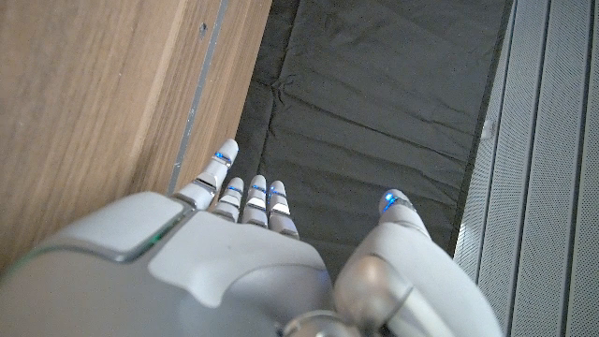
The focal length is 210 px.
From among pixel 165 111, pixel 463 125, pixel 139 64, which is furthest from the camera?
pixel 463 125

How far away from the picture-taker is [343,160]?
2.266 feet

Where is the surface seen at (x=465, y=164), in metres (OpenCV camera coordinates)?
(0.641, -0.032, 0.781)

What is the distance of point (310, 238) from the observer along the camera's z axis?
2.167 ft

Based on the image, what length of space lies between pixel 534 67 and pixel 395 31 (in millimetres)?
1219

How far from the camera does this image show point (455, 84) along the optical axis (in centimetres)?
77.6

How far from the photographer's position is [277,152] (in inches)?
24.97

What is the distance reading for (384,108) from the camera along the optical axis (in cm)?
72.9

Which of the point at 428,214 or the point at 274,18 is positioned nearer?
the point at 274,18

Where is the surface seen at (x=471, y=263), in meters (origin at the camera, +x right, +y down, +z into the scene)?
(1.168, 0.553, 1.377)

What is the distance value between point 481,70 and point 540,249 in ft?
3.124

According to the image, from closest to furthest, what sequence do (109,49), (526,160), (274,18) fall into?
(109,49) < (274,18) < (526,160)

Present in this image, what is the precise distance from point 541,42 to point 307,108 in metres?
1.660

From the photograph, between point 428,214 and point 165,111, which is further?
point 428,214

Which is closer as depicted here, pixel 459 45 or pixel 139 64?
pixel 139 64

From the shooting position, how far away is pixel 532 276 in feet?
3.540

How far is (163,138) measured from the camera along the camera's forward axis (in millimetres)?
210

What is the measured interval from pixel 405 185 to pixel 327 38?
21.19 inches

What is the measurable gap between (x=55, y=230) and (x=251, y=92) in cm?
55.1

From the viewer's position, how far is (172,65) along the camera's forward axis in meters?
0.195

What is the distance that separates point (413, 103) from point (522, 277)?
1150 millimetres

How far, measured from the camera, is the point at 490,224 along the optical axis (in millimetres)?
1317

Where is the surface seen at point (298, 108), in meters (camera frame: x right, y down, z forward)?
(0.008, -0.190, 0.653)
